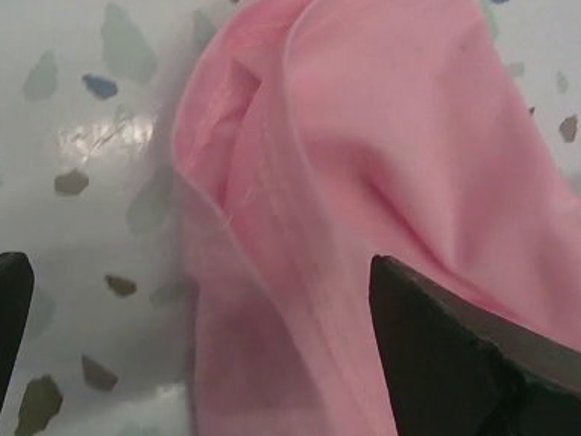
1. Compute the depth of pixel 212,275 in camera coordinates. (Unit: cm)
18.3cm
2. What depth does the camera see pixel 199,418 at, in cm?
18.8cm
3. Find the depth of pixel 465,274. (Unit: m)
0.198m
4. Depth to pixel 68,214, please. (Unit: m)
0.174m
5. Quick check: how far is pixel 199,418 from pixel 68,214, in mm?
76mm
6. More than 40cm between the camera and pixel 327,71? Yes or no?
no
